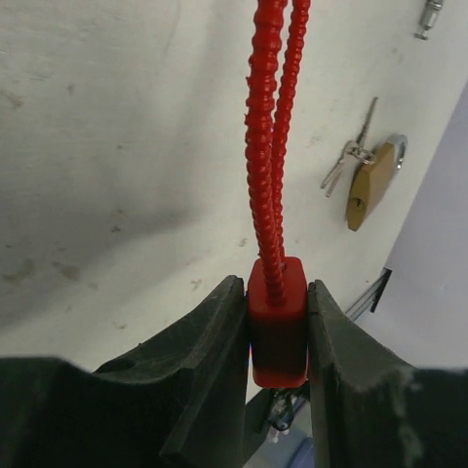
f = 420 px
The lateral correction needed for the brass padlock is to the right.
Along the tool axis, the brass padlock sits beyond the tool tip by 178 millimeters.
